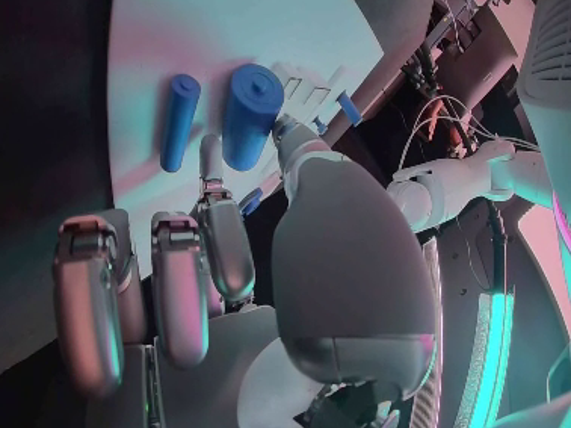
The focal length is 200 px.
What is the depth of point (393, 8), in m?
0.181
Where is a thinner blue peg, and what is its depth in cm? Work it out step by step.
Location: (179, 121)
Opposite edges: (171, 172), (187, 75)
Span in the image = sqrt((187 - 171)^2 + (172 - 75)^2) = 98 px
Physical span ≈ 4.6 cm
Depth = focal length * physical span / span in the image = 200 * 4.6 / 98 = 9.4 cm
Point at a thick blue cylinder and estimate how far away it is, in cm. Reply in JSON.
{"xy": [251, 114], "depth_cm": 10.9}
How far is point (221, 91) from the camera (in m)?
0.122
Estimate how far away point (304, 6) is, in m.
0.108
